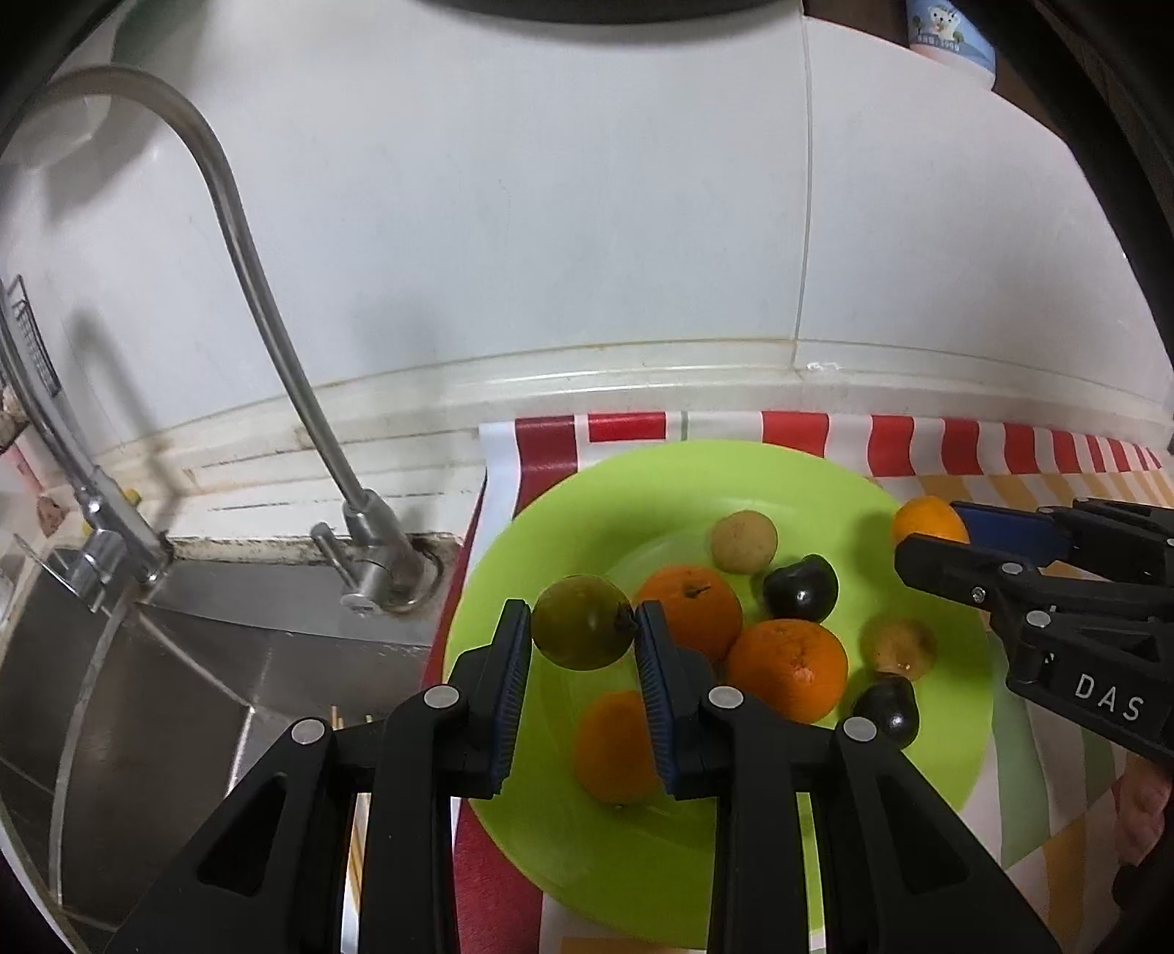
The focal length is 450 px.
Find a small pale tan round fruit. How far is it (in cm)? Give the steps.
Location: (743, 541)
Edge pixels: (743, 510), (743, 574)
Span in pixels = 574 - 510 = 64 px
Actual span ≈ 2.6 cm
Depth = focal length × actual span / span in pixels = 450 × 2.6 / 64 = 18.3 cm
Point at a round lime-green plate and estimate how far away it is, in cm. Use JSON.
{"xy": [633, 869], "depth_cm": 10.0}
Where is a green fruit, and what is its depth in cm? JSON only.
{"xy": [580, 621], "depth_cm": 10.8}
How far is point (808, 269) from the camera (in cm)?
18.8
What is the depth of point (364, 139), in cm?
14.4
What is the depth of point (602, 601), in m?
0.111
